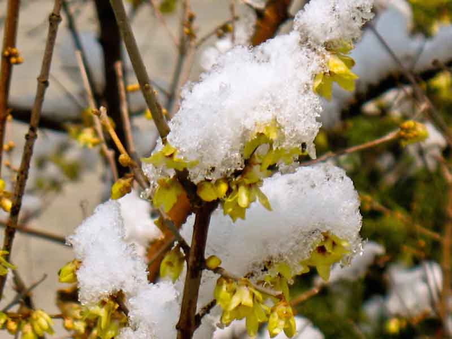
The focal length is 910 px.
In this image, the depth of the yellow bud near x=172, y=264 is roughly 15.2 in.
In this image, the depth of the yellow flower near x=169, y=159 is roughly 13.8 in.
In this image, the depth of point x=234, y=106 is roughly 14.3 in.
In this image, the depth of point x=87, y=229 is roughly 16.9 in.
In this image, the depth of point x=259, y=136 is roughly 13.8 in.
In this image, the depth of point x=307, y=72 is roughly 14.4 in.
